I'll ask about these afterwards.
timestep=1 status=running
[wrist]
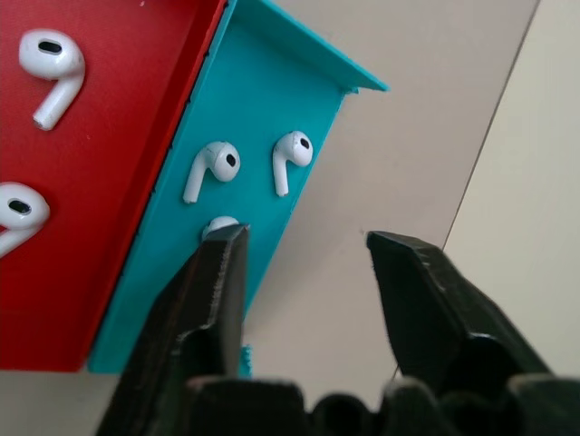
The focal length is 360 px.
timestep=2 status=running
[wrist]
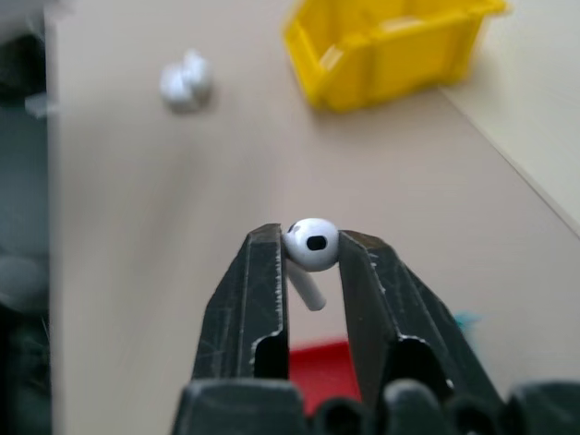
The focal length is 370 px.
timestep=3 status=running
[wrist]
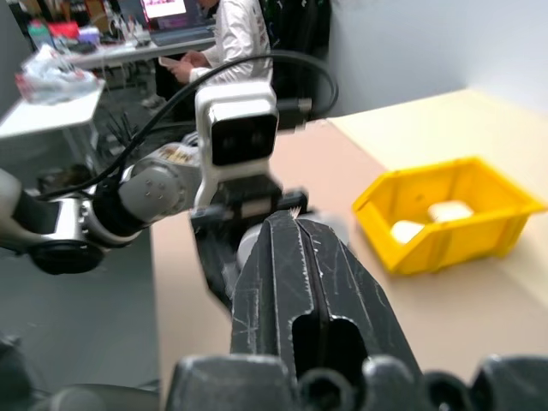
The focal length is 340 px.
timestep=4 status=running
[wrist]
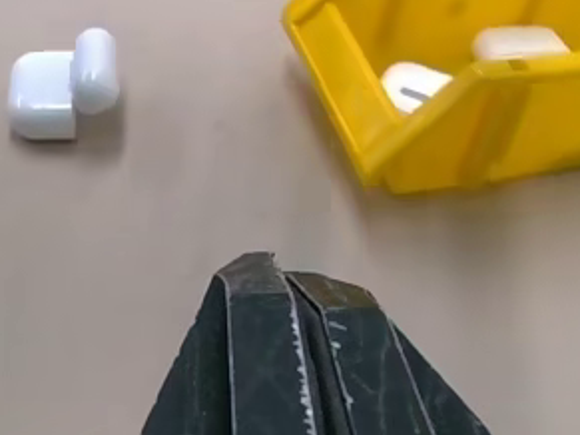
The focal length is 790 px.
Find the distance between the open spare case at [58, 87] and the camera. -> about 319 millimeters
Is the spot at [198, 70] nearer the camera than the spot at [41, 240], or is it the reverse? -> the spot at [41, 240]
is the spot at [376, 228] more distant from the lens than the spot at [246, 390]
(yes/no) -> yes
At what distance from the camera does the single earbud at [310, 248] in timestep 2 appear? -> about 96 millimeters
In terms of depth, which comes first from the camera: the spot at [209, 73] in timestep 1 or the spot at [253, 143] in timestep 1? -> the spot at [209, 73] in timestep 1
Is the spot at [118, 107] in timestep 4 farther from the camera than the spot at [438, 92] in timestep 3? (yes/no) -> no
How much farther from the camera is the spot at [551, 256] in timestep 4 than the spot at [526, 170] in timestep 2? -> 59 millimeters
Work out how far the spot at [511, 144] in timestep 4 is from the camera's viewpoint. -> about 322 millimeters
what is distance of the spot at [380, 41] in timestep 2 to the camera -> about 269 millimeters
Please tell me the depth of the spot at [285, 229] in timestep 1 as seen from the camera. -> about 177 millimeters
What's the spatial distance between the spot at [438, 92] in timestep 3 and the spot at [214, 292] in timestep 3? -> about 889 millimeters
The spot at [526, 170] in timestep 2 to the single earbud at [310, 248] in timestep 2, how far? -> about 246 millimeters
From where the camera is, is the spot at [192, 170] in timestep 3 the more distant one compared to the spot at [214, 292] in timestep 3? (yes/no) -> yes
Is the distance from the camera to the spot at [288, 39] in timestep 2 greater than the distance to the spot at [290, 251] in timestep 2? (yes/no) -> yes
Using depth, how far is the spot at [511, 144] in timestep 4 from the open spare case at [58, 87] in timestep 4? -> about 184 millimeters
